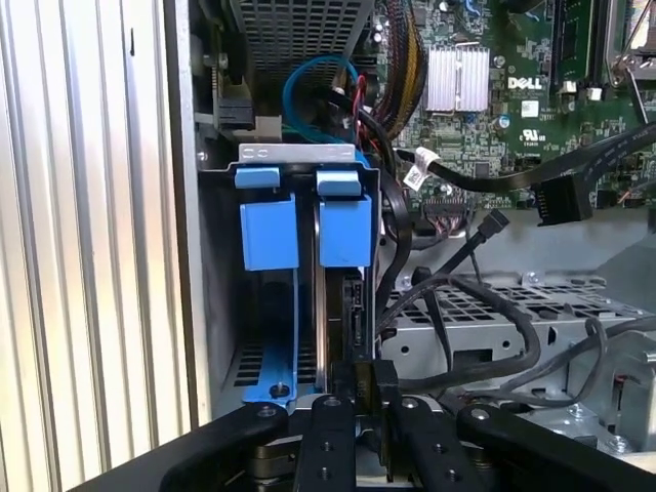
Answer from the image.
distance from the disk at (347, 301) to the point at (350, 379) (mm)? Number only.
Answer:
38
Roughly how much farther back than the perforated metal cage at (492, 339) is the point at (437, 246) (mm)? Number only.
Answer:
78
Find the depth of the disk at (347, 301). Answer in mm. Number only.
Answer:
170
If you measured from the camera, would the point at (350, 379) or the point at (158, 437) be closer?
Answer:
point at (350, 379)
